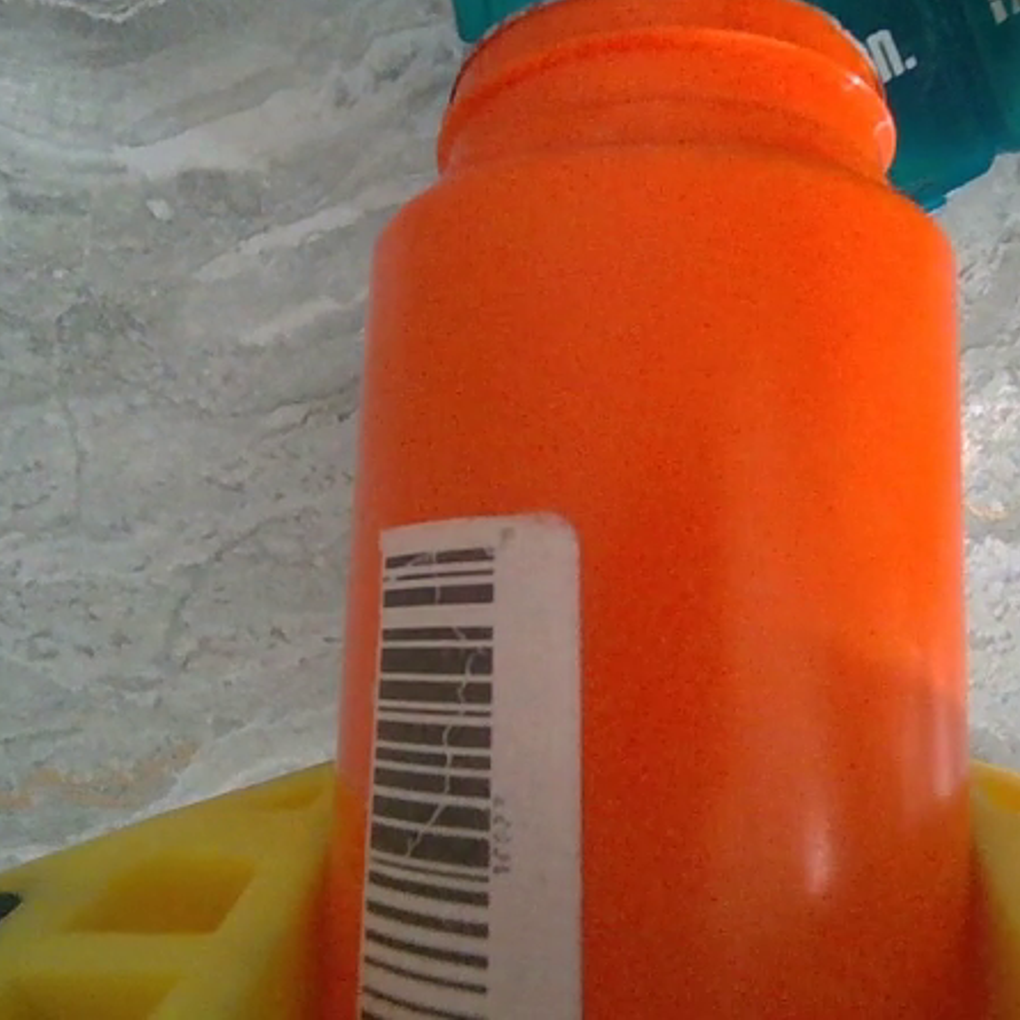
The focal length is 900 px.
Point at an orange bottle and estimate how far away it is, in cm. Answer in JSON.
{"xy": [668, 493], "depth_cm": 5.9}
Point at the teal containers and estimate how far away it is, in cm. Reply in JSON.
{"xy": [968, 60], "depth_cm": 12.0}
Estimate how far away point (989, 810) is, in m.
0.079
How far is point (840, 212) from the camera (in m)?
0.065
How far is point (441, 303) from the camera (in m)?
0.066
